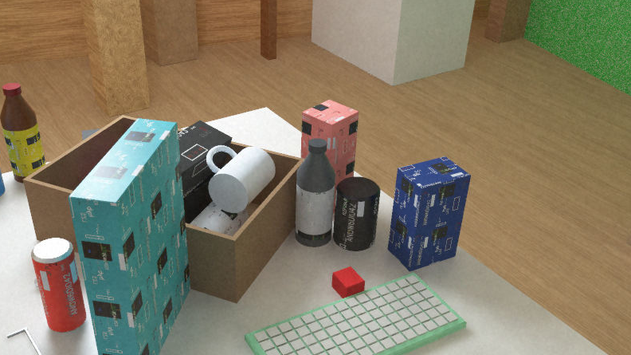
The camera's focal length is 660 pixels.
in the picture how much farther away the can located at (x=59, y=284) is than the box located at (x=133, y=248)
Measured from the camera, the can located at (x=59, y=284) sits behind the box located at (x=133, y=248) by 117 millimetres.

distance from camera to the keyboard located at (x=353, y=333)?
The camera is separated from the keyboard located at (x=353, y=333) by 934 millimetres.

Tell me the distance from the viewpoint to the bottle located at (x=315, y=196).
The camera sees the bottle located at (x=315, y=196) at a depth of 1076 millimetres.

Please report the distance between the lens and the spot at pixel (x=410, y=337).
The distance from the camera to the spot at pixel (x=410, y=337) comes out to 932 millimetres.

camera to the spot at pixel (x=481, y=254) distance pls
The estimated depth of the spot at pixel (x=481, y=254) from the camera is 2244 millimetres.

